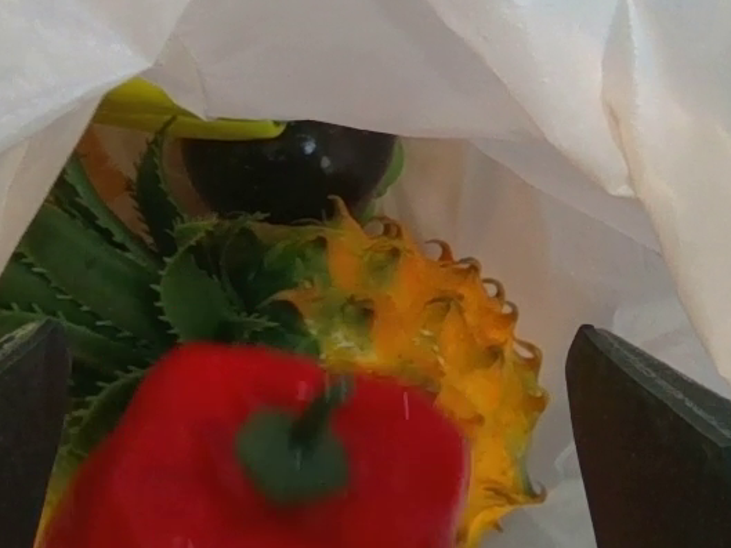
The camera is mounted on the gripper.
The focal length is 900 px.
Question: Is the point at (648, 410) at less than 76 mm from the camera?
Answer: No

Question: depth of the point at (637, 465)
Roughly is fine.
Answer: 120 mm

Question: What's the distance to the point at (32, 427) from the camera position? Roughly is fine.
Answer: 130 mm

